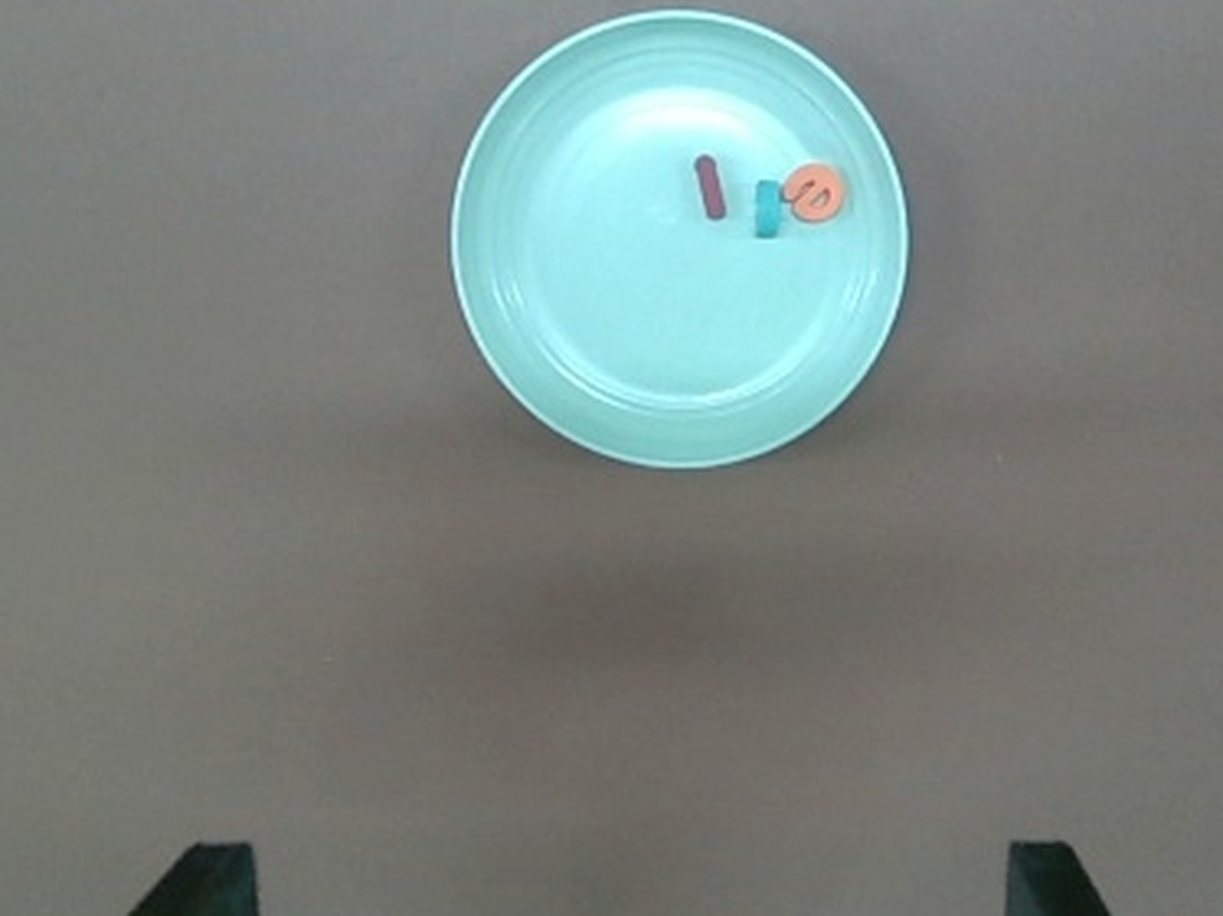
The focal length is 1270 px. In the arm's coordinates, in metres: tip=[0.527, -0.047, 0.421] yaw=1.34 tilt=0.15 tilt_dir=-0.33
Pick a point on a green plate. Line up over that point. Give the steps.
Green plate: pixel (675, 335)
Where the gripper would land: (705, 308)
Offset right in the image ~ -0.014 m
Offset up in the image ~ -0.012 m
Image right, in the arm's axes = (cos(yaw), sin(yaw)) = (cos(1.34), sin(1.34)) = (0.229, 0.973)
Image up, in the arm's axes = (-sin(yaw), cos(yaw)) = (-0.973, 0.229)
Move = offset right * image right + offset up * image up = -0.014 * (0.229, 0.973) + (-0.012) * (-0.973, 0.229) = (0.008, -0.016) m
Goal = tip + move = (0.527, -0.047) + (0.008, -0.016) = (0.535, -0.063) m
Distance to move = sqrt(0.008**2 + (-0.016)**2) = 0.018 m
Already lined up (within 0.02 m)? 0.018 < 0.02, so yes
